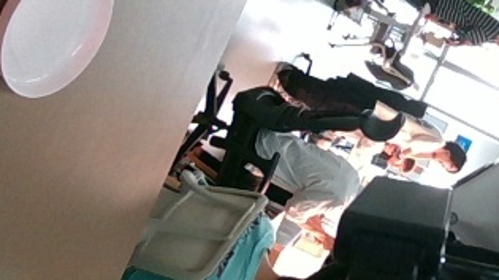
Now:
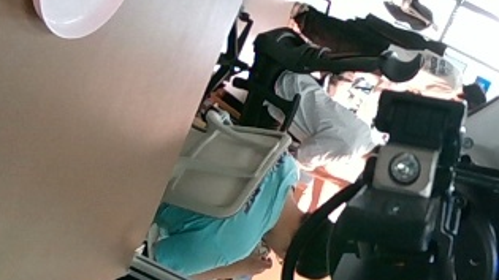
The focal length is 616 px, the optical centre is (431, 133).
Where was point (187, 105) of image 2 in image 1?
[159, 165]
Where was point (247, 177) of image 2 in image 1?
[221, 240]
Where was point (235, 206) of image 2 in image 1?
[207, 270]
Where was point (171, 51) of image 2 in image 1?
[143, 110]
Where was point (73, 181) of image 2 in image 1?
[31, 246]
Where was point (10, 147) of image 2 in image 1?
out of view
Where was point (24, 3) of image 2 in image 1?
out of view
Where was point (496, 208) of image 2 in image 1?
out of view
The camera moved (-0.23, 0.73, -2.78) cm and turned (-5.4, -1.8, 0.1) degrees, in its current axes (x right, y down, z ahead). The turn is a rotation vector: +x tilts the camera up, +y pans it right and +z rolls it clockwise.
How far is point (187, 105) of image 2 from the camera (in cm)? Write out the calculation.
In image 1: (159, 165)
Lens distortion: small
Without the rotation = (159, 165) rotated by (5.4, 1.8, -0.1) degrees = (182, 107)
Disparity in x = 182 - 187 = -5 px, too small to triangulate
Depth ≈ 129.5 cm
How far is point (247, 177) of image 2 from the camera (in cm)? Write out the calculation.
In image 1: (221, 240)
Lens distortion: small
Without the rotation = (221, 240) rotated by (5.4, 1.8, -0.1) degrees = (245, 181)
Disparity in y = 181 - 177 = 4 px, too small to triangulate
Depth ≈ 196.4 cm
